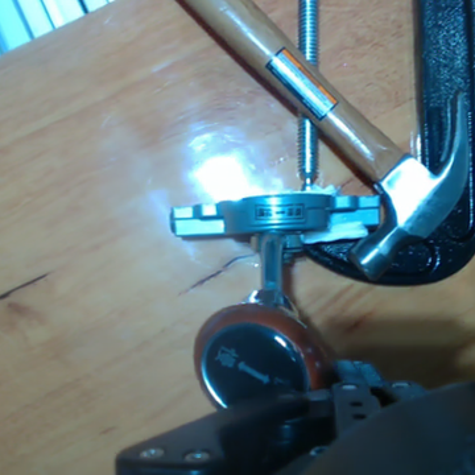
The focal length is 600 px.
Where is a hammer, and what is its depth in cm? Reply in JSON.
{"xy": [420, 191], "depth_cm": 40.6}
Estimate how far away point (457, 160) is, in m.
0.41
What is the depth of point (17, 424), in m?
0.46
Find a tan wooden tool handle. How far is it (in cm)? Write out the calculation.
Position in the image: (309, 86)
Opposite edges: (280, 91), (307, 62)
Span in the image = sqrt((307 - 280)^2 + (91 - 62)^2) = 40 px
Physical span: about 2.7 cm
Depth = focal length * physical span / span in the image = 600 * 2.7 / 40 = 40.5 cm
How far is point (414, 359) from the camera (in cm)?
45.3
